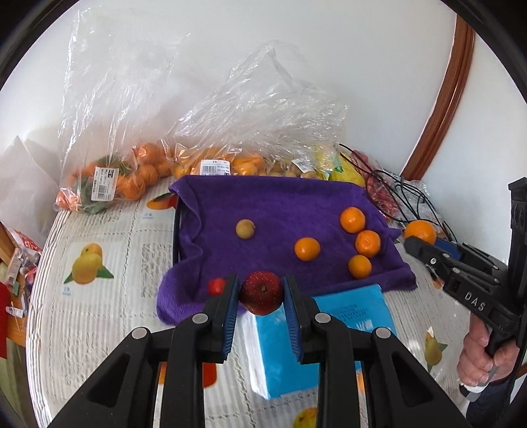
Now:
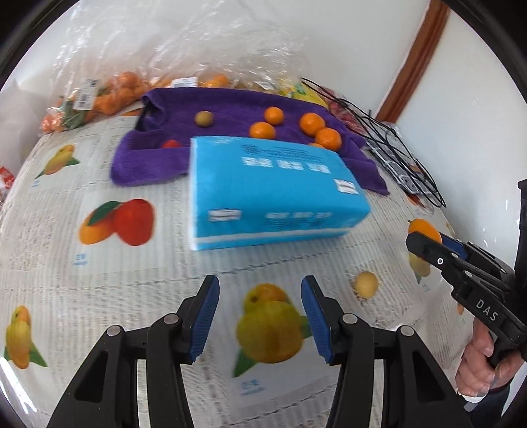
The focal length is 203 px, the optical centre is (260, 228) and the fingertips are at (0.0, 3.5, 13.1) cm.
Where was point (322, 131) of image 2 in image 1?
[363, 234]
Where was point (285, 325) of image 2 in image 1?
out of view
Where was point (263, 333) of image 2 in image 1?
out of view
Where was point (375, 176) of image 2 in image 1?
[408, 277]
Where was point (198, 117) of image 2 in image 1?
[238, 227]
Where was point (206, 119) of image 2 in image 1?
[247, 231]
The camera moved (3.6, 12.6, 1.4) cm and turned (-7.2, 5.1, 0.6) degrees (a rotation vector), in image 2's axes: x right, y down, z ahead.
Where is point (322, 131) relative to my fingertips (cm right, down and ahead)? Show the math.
Same point in image 1: (363, 234)
Lens distortion: too large to triangulate
Depth by eye ≈ 28.5 cm
Right of the camera ≈ 9.8 cm
Down from the camera ≈ -15.5 cm
From the fingertips = (right, down, depth) − fingertips = (9.8, -15.5, 28.5) − (0.0, 3.5, 13.1) = (9.8, -19.0, 15.4) cm
Between the fingers? no
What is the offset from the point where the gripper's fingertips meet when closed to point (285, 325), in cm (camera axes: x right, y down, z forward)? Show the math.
Same point in image 1: out of view, so can't triangulate
Depth by eye ≈ 14.4 cm
Right of the camera ≈ 1.9 cm
Down from the camera ≈ 7.5 cm
From the fingertips = (right, down, depth) − fingertips = (1.9, 7.5, 14.4) − (0.0, 3.5, 13.1) = (1.9, 4.0, 1.3) cm
Between the fingers? no
